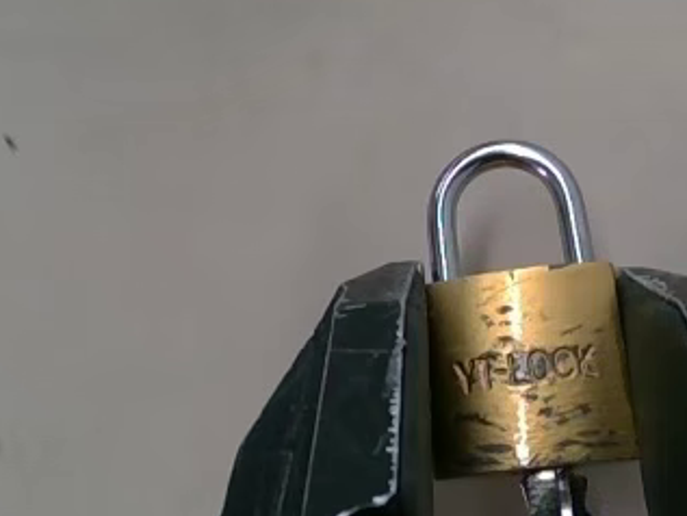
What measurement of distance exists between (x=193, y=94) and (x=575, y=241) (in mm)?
63

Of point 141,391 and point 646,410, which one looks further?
point 141,391

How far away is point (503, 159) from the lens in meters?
0.11

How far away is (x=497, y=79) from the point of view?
0.12m

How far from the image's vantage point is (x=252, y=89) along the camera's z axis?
0.13m

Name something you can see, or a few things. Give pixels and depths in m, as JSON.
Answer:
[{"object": "small golden-yellow brass padlock", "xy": [525, 371], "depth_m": 0.093}]

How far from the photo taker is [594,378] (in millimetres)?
91

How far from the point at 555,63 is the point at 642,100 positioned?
0.01 metres

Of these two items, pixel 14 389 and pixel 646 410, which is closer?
pixel 646 410

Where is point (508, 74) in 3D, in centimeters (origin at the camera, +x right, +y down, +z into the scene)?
(2.5, -2.7, 12.4)

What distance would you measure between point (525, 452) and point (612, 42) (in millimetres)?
67

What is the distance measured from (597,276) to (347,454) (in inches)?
1.66

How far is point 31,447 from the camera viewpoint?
0.12m

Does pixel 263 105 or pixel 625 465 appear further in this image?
pixel 263 105

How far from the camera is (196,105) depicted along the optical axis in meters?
0.13

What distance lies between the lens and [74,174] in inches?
5.12

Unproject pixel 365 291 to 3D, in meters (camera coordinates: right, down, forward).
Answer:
(0.003, 0.004, 0.092)

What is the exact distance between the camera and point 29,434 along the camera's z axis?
116 millimetres
